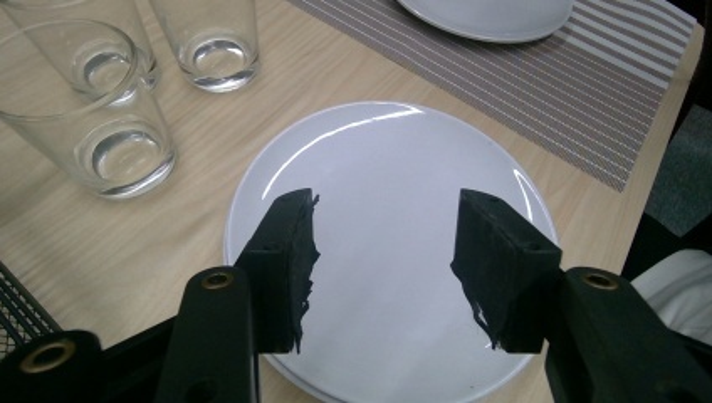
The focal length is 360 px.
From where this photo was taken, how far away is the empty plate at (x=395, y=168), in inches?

approximately 10.5 inches

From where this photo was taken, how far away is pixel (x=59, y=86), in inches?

approximately 8.6 inches

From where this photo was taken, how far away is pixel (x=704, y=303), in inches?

approximately 11.0 inches

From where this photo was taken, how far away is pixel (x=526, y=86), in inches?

approximately 13.0 inches

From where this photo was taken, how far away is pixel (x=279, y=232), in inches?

approximately 3.3 inches

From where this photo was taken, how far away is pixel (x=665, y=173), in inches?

approximately 44.7 inches

